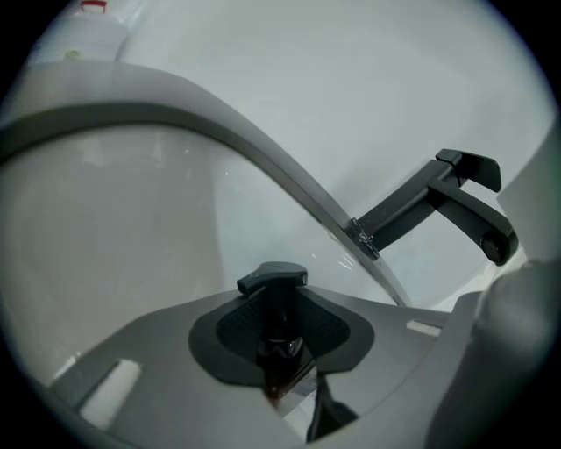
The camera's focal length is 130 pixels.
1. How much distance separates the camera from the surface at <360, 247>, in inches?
approx. 5.3 in
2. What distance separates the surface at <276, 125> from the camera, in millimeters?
approx. 168 mm
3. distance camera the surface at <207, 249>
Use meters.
approx. 0.119 m
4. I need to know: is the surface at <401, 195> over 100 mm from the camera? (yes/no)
yes
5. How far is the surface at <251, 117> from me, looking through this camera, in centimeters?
approx. 16.5 cm
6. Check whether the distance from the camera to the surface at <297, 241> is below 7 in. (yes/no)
yes
